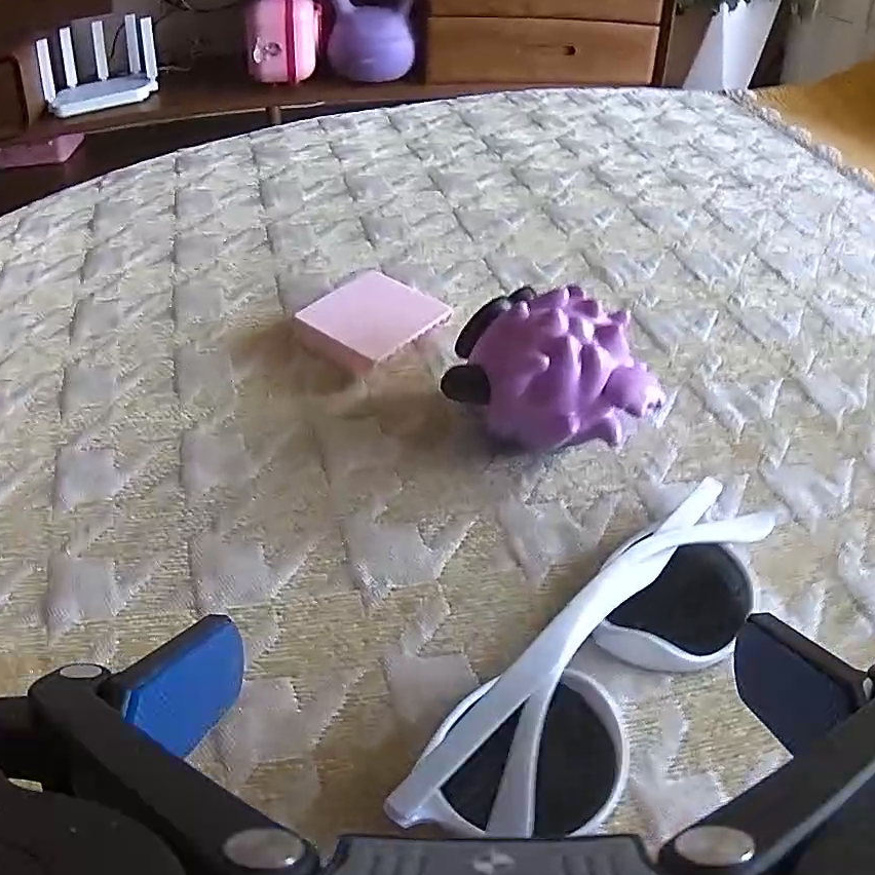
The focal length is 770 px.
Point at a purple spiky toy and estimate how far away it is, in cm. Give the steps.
Pixel: (552, 368)
Edge pixels: (482, 307), (624, 429)
Size in the image = sqrt((624 - 482)^2 + (429 - 307)^2) = 187 px
Actual size ≈ 5.5 cm
Depth = focal length * actual size / size in the image = 770 * 5.5 / 187 = 22.6 cm
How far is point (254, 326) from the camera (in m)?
0.278
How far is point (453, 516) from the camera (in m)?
0.218
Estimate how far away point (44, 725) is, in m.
0.077
